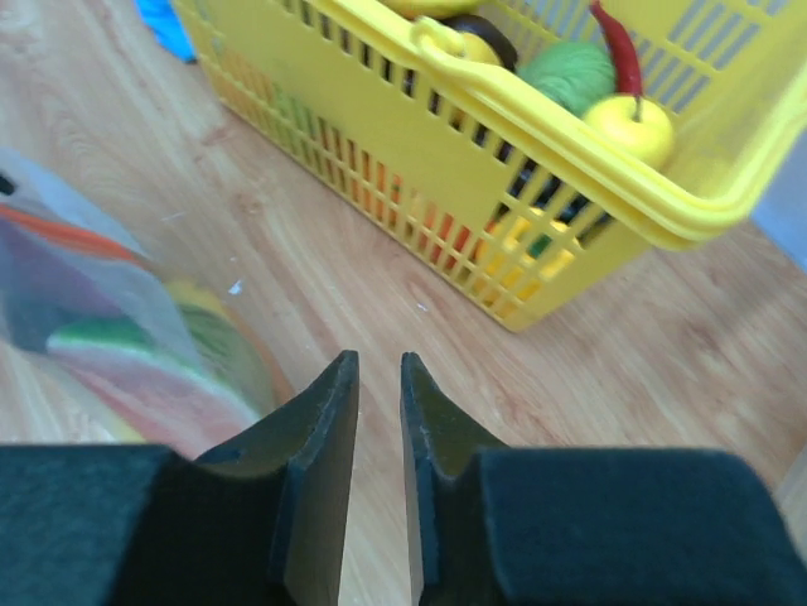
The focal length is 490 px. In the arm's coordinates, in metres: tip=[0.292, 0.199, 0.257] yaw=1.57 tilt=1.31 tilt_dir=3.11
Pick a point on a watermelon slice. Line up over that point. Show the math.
Watermelon slice: at (185, 409)
Where the gripper would land: (350, 464)
Error right in the picture ≈ -0.088 m
Error up in the picture ≈ 0.010 m
Picture right, in the arm's axes = (cos(yaw), sin(yaw)) = (cos(1.57), sin(1.57)) = (0.001, 1.000)
Picture up, in the arm's axes = (-sin(yaw), cos(yaw)) = (-1.000, 0.001)
Move = error right × picture right + error up × picture up = -0.088 × (0.001, 1.000) + 0.010 × (-1.000, 0.001) = (-0.010, -0.088) m
Target = tip + move = (0.292, 0.199) + (-0.010, -0.088) = (0.282, 0.111) m
Distance to move = √((-0.010)² + (-0.088)²) = 0.089 m
Lined up before moving (within 0.02 m)? 0.089 ≥ 0.02, so no
